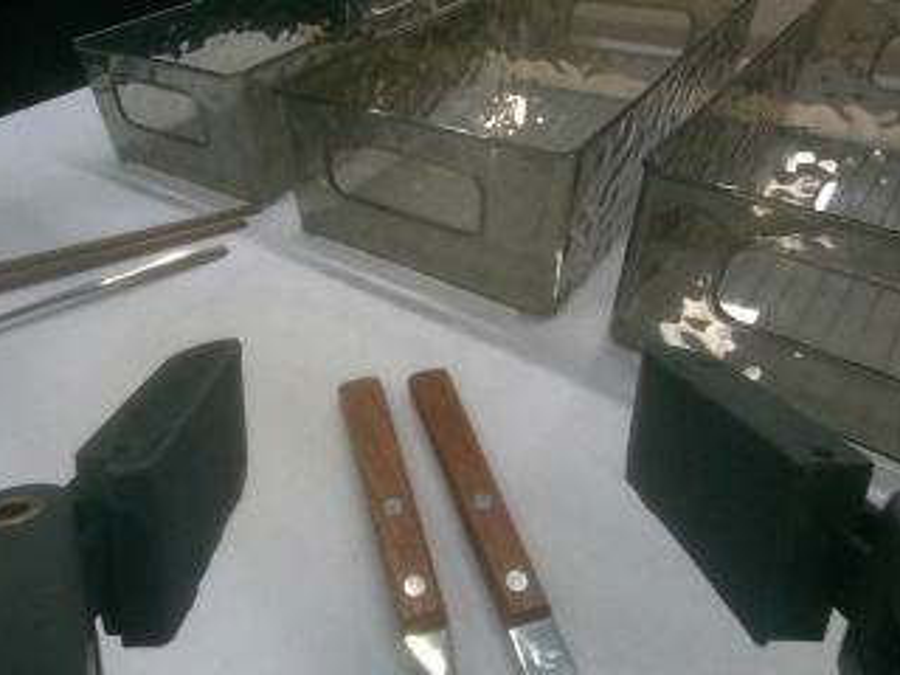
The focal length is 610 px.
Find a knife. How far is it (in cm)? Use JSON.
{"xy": [521, 600], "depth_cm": 16.5}
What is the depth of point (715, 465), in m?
0.081
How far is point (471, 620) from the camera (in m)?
0.173
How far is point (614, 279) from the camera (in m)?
0.283
